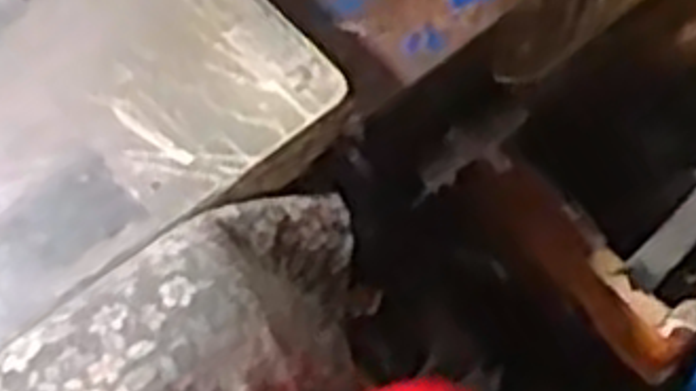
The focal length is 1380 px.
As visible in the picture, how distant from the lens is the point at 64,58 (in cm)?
76.8

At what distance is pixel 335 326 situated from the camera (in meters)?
0.801

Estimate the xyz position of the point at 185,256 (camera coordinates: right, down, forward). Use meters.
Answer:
(-0.079, 0.030, 0.670)

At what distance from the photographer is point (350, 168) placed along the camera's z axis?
86.3cm

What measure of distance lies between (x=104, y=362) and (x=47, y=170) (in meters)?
0.157

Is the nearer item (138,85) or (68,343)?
(68,343)

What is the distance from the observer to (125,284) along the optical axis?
0.649 meters

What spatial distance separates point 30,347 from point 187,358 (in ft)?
0.239

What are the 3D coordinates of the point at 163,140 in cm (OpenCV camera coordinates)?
(-9.9, -3.0, 74.2)

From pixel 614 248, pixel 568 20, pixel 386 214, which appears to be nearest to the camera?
pixel 568 20

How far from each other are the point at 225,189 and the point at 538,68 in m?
0.233

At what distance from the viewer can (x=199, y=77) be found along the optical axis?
2.486 feet

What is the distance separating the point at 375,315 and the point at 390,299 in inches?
0.74

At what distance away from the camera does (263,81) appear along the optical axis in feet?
2.487

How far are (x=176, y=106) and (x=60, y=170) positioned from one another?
7.1 centimetres

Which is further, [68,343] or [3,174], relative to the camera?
[3,174]

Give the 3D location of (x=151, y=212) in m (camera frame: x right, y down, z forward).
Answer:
(-0.103, 0.009, 0.724)

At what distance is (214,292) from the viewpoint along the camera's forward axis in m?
0.647

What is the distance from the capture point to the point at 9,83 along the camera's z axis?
761mm

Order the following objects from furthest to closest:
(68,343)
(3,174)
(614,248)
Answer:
(614,248)
(3,174)
(68,343)

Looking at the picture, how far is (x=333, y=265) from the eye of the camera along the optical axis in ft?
2.627

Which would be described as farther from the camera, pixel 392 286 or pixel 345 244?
pixel 392 286

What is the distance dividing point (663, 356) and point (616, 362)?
74 mm
